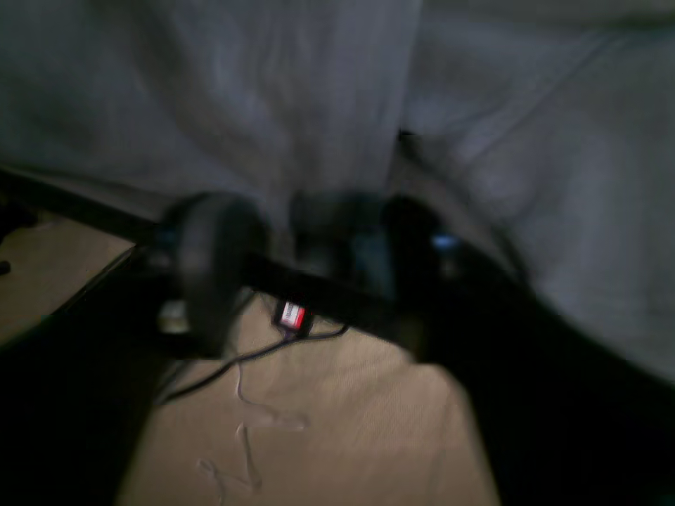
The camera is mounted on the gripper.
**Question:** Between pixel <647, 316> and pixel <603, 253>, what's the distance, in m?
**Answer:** 0.026

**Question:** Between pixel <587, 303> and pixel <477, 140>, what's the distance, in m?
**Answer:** 0.061

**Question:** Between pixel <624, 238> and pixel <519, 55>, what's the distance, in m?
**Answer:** 0.061

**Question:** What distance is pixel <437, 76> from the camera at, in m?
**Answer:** 0.109

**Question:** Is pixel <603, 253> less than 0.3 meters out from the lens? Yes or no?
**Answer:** yes

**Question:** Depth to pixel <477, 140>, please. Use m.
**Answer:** 0.109

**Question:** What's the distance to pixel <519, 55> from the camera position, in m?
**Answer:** 0.106

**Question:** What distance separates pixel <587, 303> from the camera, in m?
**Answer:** 0.122

